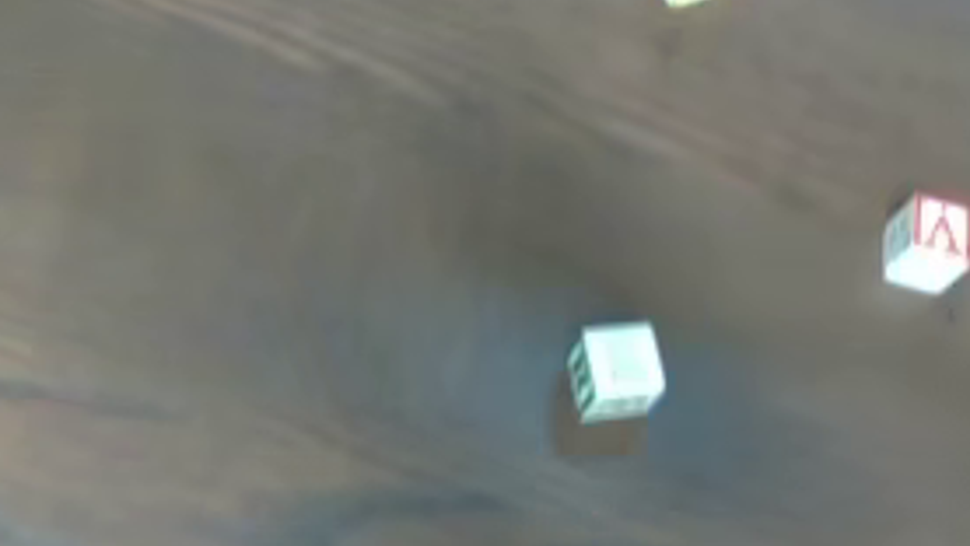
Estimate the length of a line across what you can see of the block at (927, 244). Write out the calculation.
True size ≈ 4.6 cm
Edge pixels: (927, 194), (927, 292)
Size in pixels = 292 - 194 = 98 px
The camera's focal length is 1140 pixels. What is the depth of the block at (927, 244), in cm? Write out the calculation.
Distance = focal length · true size / size in pixels = 1140 · 4.6 / 98 = 53.5 cm
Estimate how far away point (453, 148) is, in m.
0.525
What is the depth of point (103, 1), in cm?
52.4
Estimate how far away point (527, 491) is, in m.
0.470
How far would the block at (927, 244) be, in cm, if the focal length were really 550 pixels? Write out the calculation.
Distance = focal length · true size / size in pixels = 550 · 4.6 / 98 = 25.8 cm
